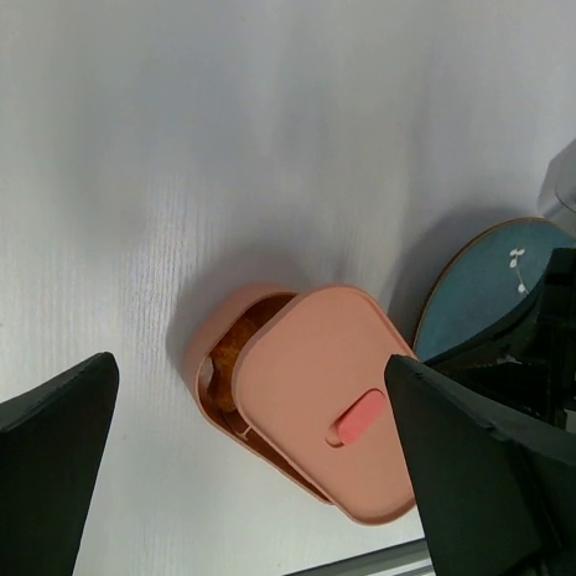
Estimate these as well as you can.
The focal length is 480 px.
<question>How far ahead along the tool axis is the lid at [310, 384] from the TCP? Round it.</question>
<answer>0.07 metres.</answer>
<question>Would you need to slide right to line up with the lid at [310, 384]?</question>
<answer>Yes.</answer>
